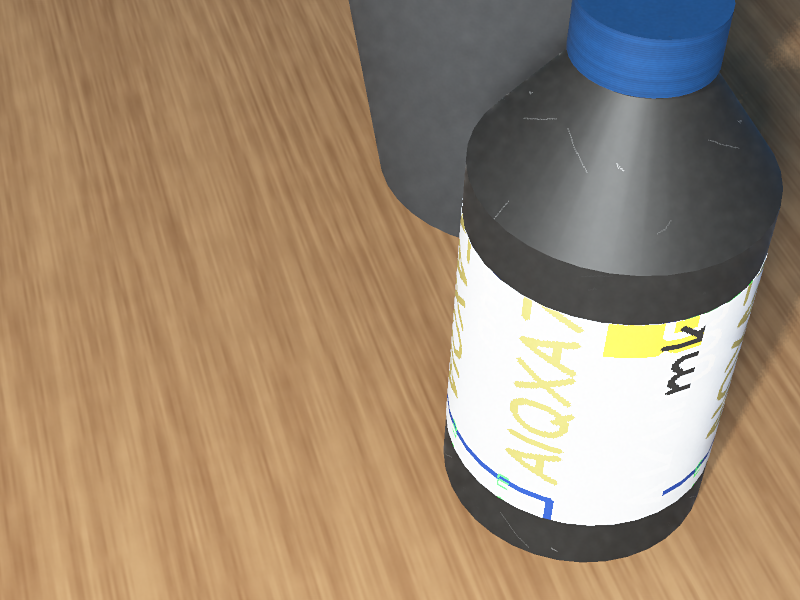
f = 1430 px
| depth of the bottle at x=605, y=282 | 10.8 inches |
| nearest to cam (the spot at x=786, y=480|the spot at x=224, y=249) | The spot at x=786, y=480 |
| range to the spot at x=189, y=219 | 16.6 inches |
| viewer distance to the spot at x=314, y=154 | 17.5 inches |
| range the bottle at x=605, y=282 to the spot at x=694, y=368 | 1.4 inches |
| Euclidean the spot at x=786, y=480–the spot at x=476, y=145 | 5.1 inches |
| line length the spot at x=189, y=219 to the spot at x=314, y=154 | 1.9 inches |
